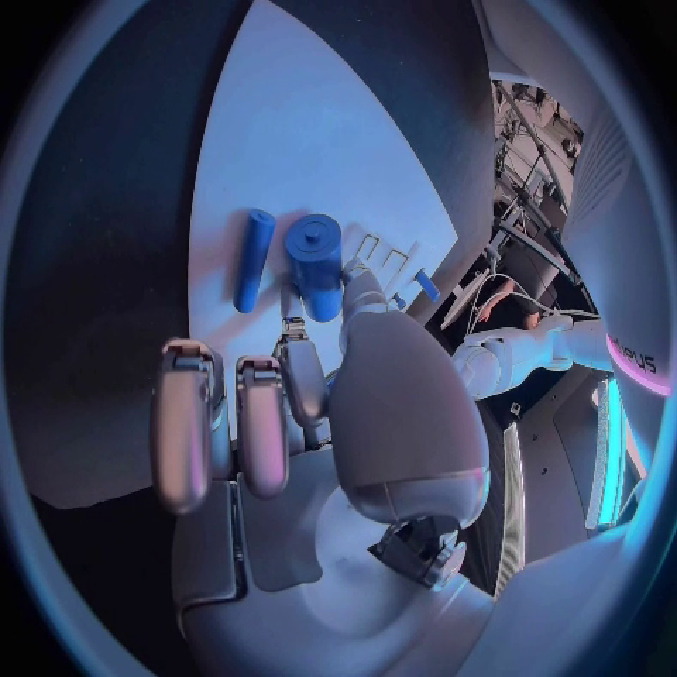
nearer the camera? the surface at (437, 255) or the surface at (332, 227)
[A] the surface at (437, 255)
[B] the surface at (332, 227)
B
So how far is the surface at (437, 255) from the surface at (198, 229)?
[A] 20.8 cm
[B] 33.2 cm
[C] 13.0 cm
B
How much distance lies between the surface at (364, 196) and the surface at (332, 227), point to point?
[A] 4.3 cm
[B] 2.8 cm
A
So how far away from us is the surface at (387, 158) in this picture?
[A] 10.9 cm
[B] 7.0 cm
A
Which object lies further away from the lens, the surface at (295, 244) or the surface at (198, 229)?
[A] the surface at (198, 229)
[B] the surface at (295, 244)
B
Of the surface at (208, 178) and the surface at (364, 196), which lies nearer to the camera?
[A] the surface at (364, 196)
[B] the surface at (208, 178)
B
How much distance lies between the surface at (208, 178) and the surface at (387, 158), point to point?
[A] 16.2 cm
[B] 11.4 cm
B
